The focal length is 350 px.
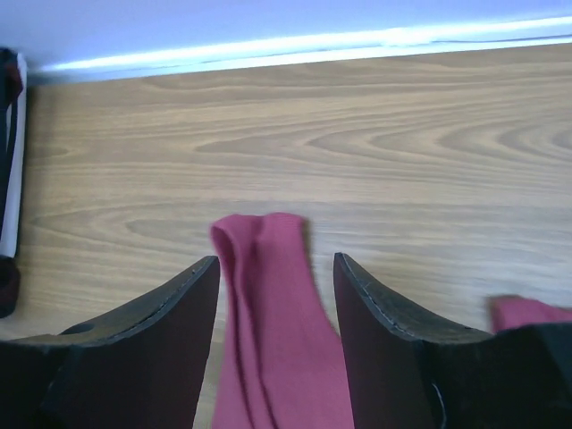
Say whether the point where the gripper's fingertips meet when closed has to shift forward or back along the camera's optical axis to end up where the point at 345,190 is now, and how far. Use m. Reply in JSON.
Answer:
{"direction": "forward", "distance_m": 0.104}

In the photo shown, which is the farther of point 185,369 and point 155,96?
point 155,96

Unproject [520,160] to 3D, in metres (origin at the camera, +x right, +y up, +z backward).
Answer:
(0.145, 0.035, -0.218)

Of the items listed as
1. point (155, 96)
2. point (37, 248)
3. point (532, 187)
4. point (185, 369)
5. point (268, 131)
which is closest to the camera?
point (185, 369)

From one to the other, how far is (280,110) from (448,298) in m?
0.182

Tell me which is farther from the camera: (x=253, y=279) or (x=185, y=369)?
(x=253, y=279)

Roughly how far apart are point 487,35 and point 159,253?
294 mm

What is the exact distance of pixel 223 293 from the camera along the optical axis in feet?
0.904

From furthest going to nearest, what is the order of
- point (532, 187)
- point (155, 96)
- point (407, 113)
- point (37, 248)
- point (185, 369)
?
point (37, 248), point (155, 96), point (407, 113), point (532, 187), point (185, 369)

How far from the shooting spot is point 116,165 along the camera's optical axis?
0.330 m

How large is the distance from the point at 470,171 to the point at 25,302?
0.416 metres

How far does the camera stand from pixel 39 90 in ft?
1.252

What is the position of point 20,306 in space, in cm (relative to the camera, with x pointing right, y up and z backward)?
(-26.9, -9.0, -35.1)

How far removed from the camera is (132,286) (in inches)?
12.08

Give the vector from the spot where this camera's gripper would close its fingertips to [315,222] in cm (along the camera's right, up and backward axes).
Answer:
(2.5, 1.5, -10.9)

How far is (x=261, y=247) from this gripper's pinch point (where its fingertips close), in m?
0.111

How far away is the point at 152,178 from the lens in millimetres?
314

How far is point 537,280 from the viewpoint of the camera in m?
0.207

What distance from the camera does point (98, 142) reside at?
0.342 meters

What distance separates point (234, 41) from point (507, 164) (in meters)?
0.233

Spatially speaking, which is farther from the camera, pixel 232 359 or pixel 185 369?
pixel 232 359

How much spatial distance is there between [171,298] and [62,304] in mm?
306

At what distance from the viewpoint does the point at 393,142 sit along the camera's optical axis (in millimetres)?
246

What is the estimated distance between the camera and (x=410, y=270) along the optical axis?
0.760 feet

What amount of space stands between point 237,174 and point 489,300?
198 millimetres

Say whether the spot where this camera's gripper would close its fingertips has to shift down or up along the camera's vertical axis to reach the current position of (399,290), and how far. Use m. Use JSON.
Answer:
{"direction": "down", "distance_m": 0.029}

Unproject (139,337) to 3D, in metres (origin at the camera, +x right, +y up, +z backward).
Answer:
(-0.030, -0.024, -0.071)
